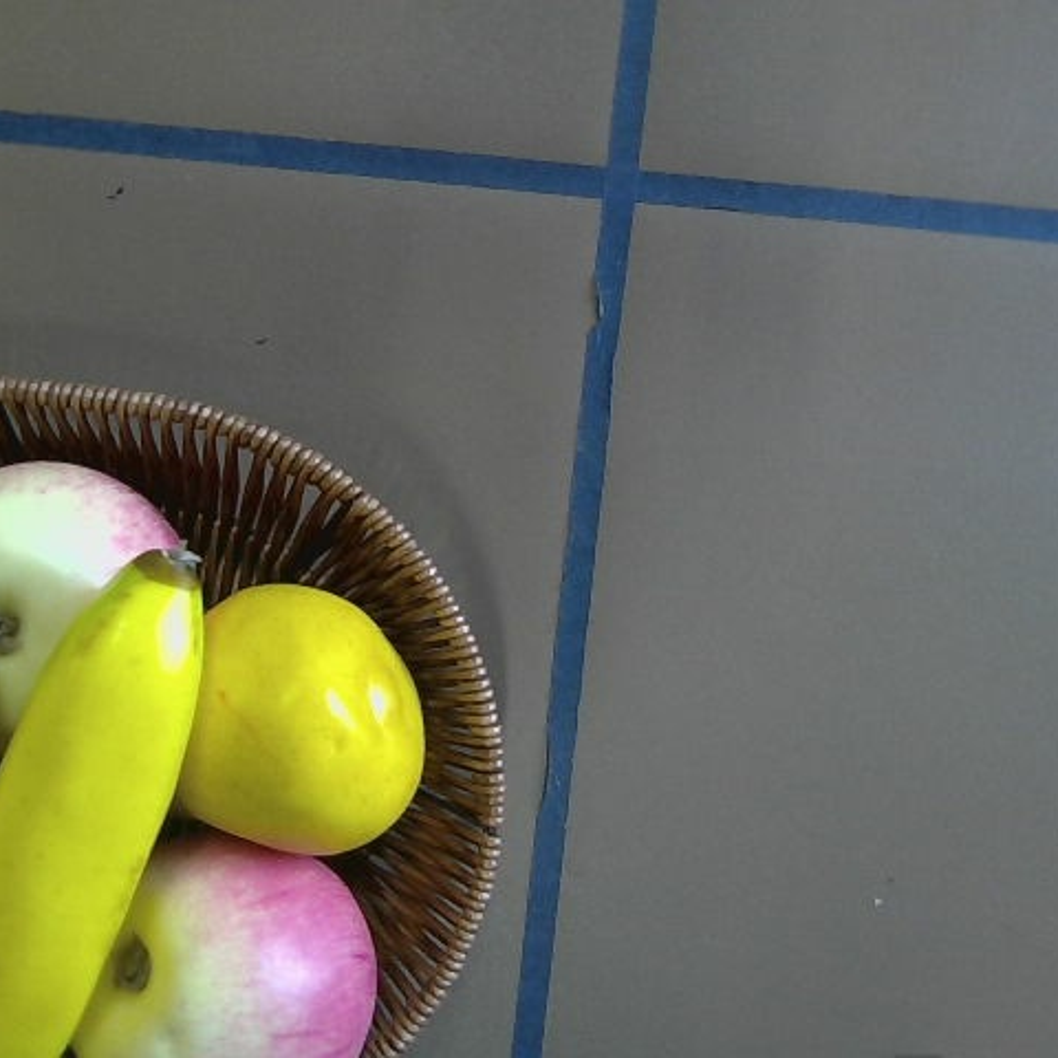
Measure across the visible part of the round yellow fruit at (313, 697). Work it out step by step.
Real size ≈ 6.9 cm
Opposite edges: (289, 852), (330, 593)
Size in the image = √((330 − 289)² + (852 − 593)²) = 262 px
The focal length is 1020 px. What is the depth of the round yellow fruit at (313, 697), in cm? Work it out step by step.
Distance from the camera = focal length × real size ÷ size in the image = 1020 × 6.9 ÷ 262 = 26.9 cm
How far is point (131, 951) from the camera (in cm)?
25.8
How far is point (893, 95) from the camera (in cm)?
32.1
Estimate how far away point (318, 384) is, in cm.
33.0
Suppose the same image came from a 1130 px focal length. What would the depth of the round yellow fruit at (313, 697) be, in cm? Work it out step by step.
Distance from the camera = focal length × real size ÷ size in the image = 1130 × 6.9 ÷ 262 = 29.8 cm
